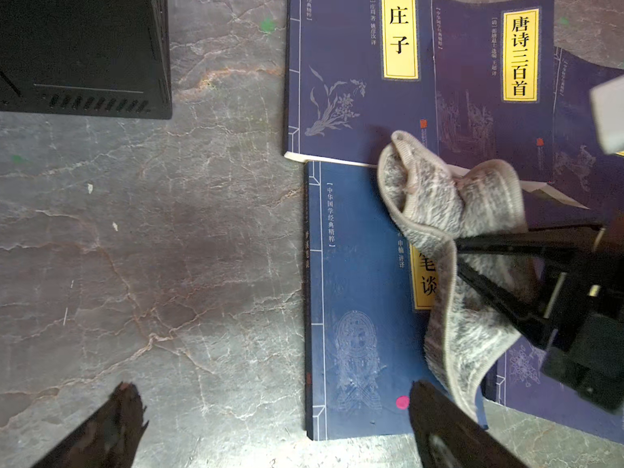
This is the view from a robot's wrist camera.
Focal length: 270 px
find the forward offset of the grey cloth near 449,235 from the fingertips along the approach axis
~0.109 m
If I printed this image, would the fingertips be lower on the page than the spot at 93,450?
no
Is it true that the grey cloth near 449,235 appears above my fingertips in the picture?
yes
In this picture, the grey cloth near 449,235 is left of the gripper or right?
right
